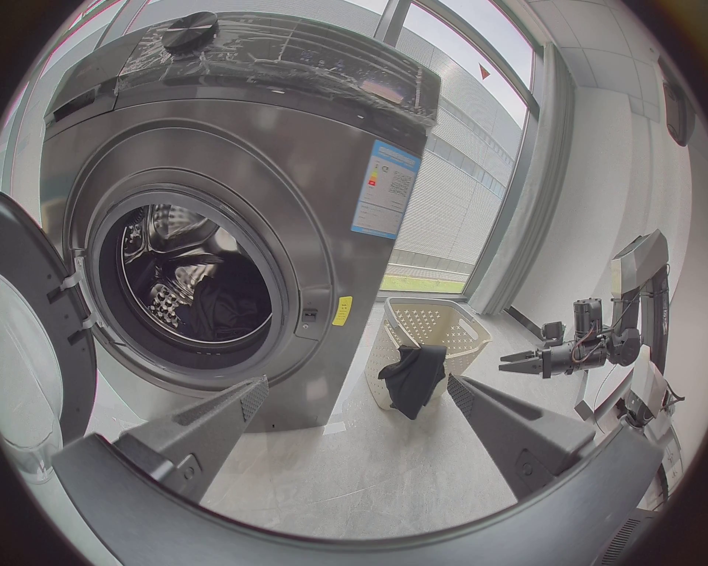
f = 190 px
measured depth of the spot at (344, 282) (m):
0.261
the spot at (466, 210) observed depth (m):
1.288
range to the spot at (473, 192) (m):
1.231
